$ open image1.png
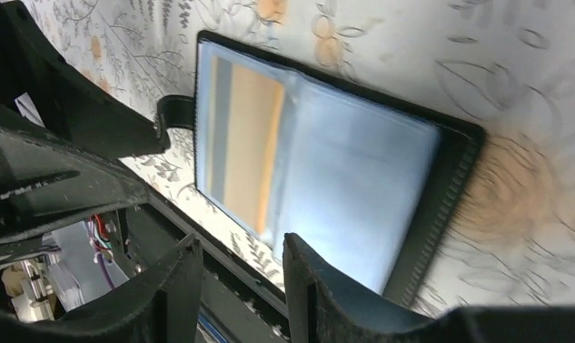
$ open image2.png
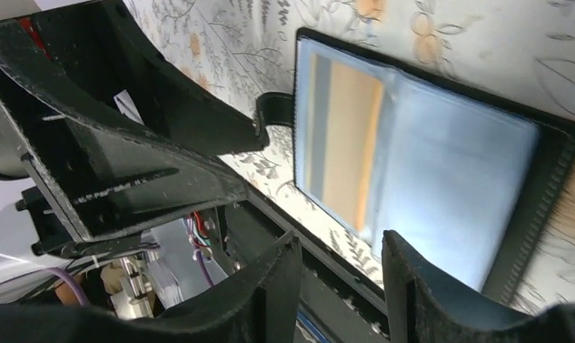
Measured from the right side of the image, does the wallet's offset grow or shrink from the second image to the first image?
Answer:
grow
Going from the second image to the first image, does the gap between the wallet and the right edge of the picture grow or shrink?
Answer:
grow
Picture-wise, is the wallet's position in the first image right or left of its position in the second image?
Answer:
left
